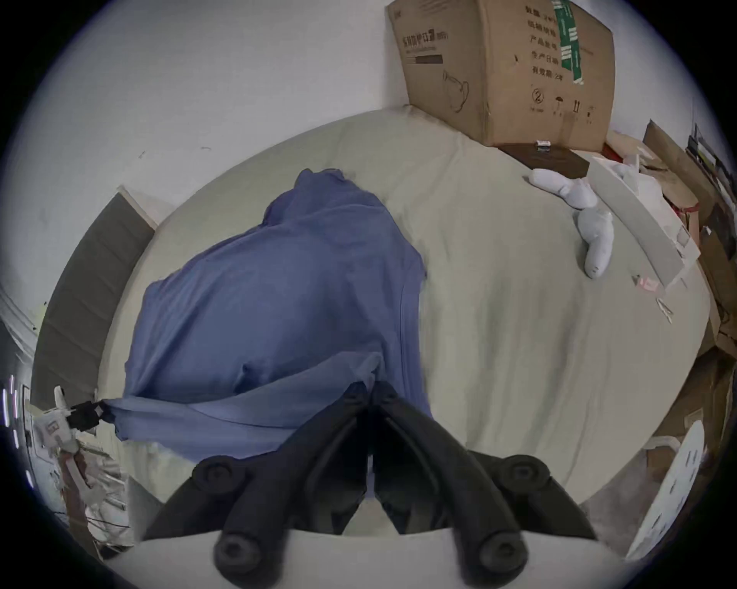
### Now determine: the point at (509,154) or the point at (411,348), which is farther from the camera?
the point at (509,154)

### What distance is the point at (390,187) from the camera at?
0.334 m

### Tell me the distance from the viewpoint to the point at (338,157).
0.455 m

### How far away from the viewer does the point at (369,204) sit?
0.299 m

